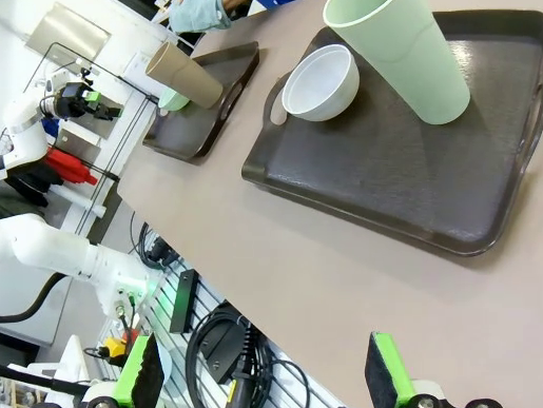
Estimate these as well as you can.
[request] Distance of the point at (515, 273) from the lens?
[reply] 26.3 centimeters
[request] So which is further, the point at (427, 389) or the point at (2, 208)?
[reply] the point at (2, 208)
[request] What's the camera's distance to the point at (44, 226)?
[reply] 82.1 centimeters
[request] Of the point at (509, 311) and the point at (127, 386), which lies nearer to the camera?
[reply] the point at (127, 386)
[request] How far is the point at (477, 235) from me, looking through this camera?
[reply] 29.9 centimeters
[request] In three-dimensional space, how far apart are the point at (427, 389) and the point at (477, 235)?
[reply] 23.8 centimeters
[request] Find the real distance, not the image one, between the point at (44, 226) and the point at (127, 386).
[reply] 88.4 centimeters
